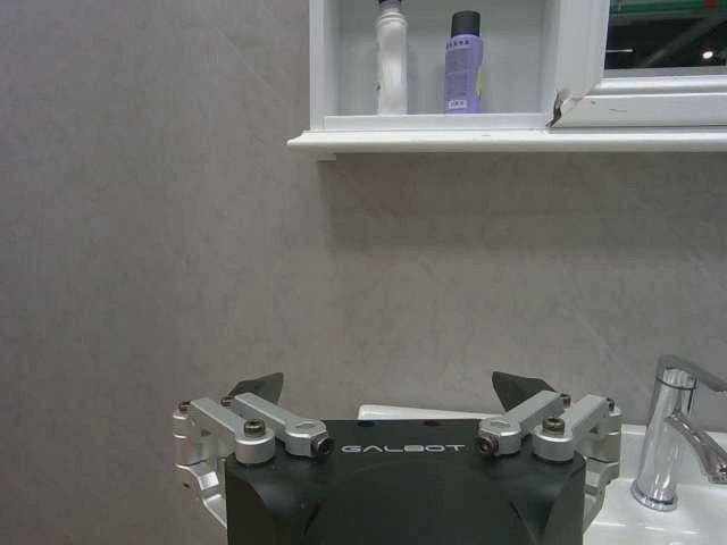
(1) How far away does point [206, 30] sit from the point where this was shot?
Solution: 63.7cm
(2) I'd like the distance from the camera to point [695, 28].
Solution: 48.2cm
(3) Could you estimate how much farther point [401, 296] is from the camera than point [312, 145]?
Solution: 13.2cm
(4) Point [180, 168] to point [401, 296], how far?
Solution: 38.9cm
(5) Depth-wise, which is further back, point [201, 359] or point [272, 30]?
Solution: point [201, 359]
(6) What distance separates point [180, 168] from the camera?
Solution: 67.5cm
(7) Please estimate how far point [201, 359] lies from point [206, 30].
Solution: 49.9cm
